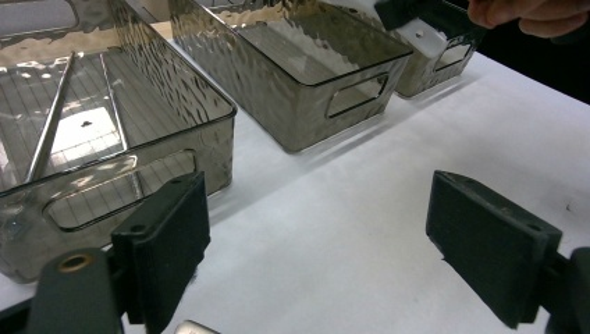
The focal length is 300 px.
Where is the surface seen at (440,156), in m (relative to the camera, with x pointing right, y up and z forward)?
(0.155, 0.012, 0.322)

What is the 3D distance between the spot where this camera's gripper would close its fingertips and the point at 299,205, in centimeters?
14.0

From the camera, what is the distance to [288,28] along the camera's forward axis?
1.442 feet

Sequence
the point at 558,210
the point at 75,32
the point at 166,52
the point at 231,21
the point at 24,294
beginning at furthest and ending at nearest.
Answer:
the point at 231,21
the point at 75,32
the point at 558,210
the point at 166,52
the point at 24,294

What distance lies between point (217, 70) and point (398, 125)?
0.699 ft

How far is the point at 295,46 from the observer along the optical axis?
43.5 centimetres

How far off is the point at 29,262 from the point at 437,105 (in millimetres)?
425

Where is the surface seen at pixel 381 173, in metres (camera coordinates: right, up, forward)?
(0.084, -0.006, 0.291)

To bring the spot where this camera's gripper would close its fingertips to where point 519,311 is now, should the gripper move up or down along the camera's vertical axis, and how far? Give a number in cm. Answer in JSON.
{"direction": "down", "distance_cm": 2.4}

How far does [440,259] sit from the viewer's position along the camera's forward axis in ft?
0.774

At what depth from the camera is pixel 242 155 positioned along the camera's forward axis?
0.279m

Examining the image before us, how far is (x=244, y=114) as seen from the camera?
31.7 centimetres

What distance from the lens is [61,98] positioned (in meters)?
0.291

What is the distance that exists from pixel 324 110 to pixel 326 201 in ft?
0.264

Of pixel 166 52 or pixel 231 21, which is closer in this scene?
pixel 166 52

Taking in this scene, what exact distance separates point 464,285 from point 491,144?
203mm

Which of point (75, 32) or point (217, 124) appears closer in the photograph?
point (217, 124)

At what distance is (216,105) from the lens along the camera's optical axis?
0.220 m

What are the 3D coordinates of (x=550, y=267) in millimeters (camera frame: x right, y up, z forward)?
(53, -21, 62)

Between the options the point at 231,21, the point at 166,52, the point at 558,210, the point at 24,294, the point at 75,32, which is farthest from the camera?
the point at 231,21

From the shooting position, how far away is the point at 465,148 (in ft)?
1.112

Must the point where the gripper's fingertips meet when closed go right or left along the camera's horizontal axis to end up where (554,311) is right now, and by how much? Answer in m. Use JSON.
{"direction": "right", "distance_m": 0.042}

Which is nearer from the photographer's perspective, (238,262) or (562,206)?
(238,262)

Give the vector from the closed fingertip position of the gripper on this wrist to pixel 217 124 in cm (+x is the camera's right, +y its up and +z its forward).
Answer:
(-5.9, 3.5, 8.0)

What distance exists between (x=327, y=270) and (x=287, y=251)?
32 millimetres

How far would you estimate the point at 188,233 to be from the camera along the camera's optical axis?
3.28 inches

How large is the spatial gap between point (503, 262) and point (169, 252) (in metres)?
0.078
